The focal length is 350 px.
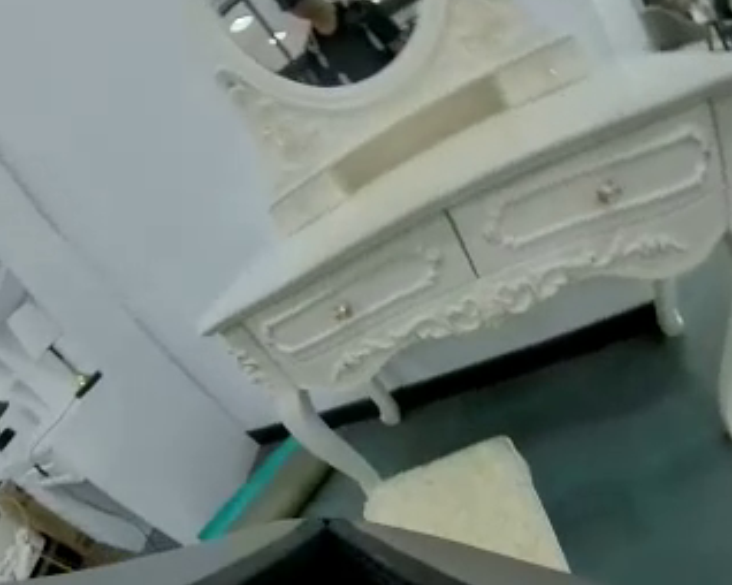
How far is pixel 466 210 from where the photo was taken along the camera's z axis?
46.4 cm

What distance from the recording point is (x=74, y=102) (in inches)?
30.39

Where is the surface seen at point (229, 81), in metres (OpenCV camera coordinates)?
(-0.308, -0.508, 0.739)

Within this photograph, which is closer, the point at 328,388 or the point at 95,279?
the point at 328,388

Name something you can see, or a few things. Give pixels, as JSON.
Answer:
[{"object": "person", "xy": [323, 19]}]

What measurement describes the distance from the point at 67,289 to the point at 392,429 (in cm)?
124.2

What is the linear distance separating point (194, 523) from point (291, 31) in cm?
152.2

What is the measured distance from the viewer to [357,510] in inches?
36.61

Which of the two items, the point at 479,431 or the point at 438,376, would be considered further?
the point at 438,376

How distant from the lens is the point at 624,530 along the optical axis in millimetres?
543

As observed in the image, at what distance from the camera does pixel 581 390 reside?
2.895 ft

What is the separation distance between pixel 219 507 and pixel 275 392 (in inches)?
33.61

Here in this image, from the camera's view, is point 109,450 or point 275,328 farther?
point 109,450

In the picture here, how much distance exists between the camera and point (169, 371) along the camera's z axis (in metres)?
1.209

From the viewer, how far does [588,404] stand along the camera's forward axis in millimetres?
837

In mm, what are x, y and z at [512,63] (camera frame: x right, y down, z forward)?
(268, -420, 576)

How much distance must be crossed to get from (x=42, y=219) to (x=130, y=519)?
3.768 feet

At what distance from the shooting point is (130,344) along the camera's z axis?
3.634 ft
